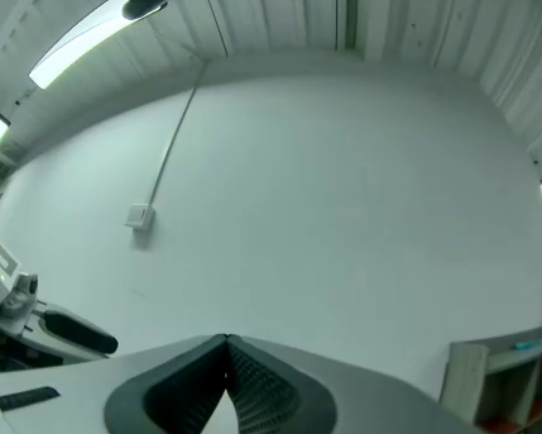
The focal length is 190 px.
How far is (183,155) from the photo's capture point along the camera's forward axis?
71.6 centimetres

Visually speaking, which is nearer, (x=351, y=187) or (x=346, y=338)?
(x=346, y=338)

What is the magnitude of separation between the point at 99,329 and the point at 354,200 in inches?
25.34

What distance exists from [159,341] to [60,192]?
1211 mm

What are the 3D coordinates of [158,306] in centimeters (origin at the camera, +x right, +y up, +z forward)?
(-32.6, -26.4, 45.9)

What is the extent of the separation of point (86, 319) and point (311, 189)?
36.50 inches

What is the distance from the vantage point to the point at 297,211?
1.852 feet

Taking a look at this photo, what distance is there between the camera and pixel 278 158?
656 millimetres

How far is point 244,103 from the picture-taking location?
824 mm

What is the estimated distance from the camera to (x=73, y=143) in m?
1.011

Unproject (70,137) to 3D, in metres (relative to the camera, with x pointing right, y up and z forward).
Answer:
(-1.713, 0.810, 1.089)

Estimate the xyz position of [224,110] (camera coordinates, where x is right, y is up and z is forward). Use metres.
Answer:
(-0.194, 0.491, 0.816)

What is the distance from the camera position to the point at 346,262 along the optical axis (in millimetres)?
494

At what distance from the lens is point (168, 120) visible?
2.782 feet

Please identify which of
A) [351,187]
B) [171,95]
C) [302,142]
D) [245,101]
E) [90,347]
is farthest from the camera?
[171,95]

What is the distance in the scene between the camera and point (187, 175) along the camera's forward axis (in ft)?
2.176

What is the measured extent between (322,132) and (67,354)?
2.730 ft

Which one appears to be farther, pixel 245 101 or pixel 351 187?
pixel 245 101

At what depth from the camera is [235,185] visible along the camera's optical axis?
24.50 inches

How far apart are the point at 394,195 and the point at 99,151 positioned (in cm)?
147.4

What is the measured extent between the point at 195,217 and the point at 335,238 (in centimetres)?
42.6

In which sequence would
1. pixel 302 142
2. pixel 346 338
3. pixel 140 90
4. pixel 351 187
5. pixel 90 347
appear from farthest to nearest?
pixel 140 90, pixel 302 142, pixel 351 187, pixel 346 338, pixel 90 347

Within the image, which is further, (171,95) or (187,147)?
(171,95)
